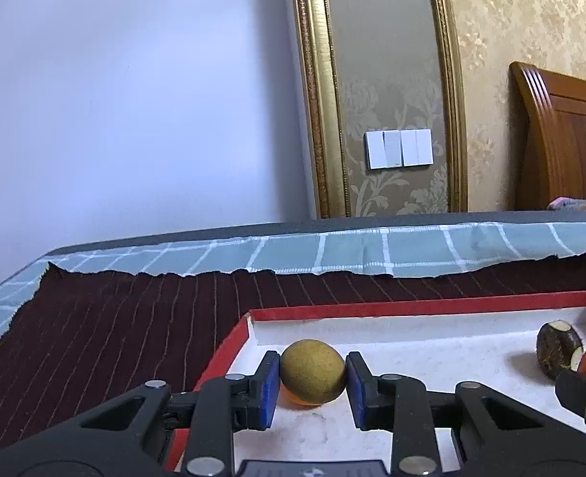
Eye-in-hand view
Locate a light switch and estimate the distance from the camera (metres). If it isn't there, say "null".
(398, 148), 0.82 meters
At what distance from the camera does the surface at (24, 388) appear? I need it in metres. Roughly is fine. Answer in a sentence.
The depth is 0.26 meters.
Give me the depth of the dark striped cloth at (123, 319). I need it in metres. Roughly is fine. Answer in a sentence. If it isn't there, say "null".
It's roughly 0.37 meters from the lens.
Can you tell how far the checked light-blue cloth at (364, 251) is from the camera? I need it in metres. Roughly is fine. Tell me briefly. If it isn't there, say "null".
0.47 meters from the camera.
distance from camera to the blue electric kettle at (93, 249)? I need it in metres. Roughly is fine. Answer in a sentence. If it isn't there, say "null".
null
